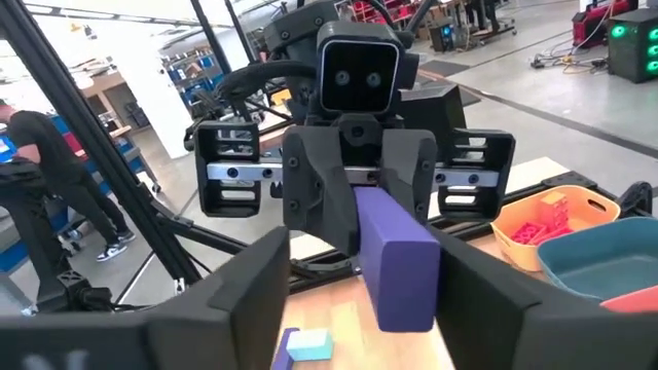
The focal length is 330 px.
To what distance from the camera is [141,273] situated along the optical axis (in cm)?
272.4

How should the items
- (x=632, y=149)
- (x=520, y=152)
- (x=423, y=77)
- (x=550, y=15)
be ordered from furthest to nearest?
(x=550, y=15)
(x=423, y=77)
(x=520, y=152)
(x=632, y=149)

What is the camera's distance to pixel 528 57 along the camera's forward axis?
14.344 feet

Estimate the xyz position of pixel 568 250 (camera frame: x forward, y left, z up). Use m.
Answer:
(0.444, -0.324, -0.091)

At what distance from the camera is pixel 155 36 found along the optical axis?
14.713 ft

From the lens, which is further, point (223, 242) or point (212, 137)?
point (223, 242)

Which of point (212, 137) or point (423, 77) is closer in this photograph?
point (212, 137)

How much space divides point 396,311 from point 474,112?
11.924ft

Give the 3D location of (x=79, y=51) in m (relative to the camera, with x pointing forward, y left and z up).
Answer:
(3.949, 2.985, 1.573)

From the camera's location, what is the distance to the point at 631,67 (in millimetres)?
2756

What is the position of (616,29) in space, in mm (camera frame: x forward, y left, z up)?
(2863, -2514, 1335)

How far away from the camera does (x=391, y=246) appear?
83 mm

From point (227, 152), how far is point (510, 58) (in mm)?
5439

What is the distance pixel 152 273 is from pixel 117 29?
3.427 meters

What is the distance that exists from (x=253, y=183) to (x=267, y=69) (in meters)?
0.070

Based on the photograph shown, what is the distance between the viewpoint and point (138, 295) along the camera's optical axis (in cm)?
243.4

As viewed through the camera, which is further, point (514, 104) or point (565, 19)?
point (565, 19)

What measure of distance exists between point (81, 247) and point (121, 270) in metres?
1.297

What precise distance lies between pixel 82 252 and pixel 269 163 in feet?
14.377

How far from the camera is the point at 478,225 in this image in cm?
58.9

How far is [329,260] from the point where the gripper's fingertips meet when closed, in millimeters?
559

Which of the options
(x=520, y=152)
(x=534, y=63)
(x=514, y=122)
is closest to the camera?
(x=520, y=152)

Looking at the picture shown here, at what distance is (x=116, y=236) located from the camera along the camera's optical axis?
343.4cm

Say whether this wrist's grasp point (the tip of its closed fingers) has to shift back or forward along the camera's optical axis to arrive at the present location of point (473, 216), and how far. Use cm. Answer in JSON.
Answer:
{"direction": "forward", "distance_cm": 10.2}

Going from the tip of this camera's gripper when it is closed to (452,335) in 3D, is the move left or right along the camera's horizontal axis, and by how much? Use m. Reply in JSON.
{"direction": "right", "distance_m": 0.021}

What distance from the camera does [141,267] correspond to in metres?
2.823

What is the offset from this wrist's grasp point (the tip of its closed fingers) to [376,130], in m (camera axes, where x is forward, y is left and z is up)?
(0.092, -0.019, 0.050)
